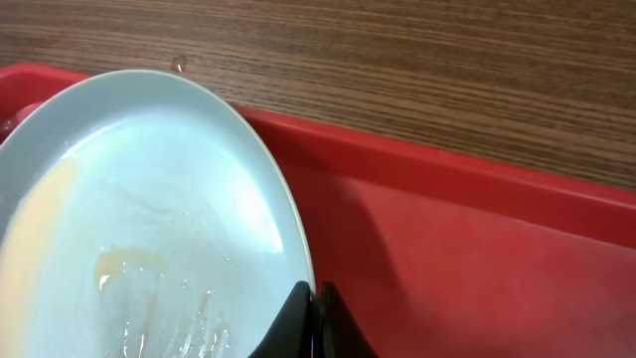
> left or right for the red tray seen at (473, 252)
right
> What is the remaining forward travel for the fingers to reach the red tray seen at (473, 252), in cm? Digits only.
2.2
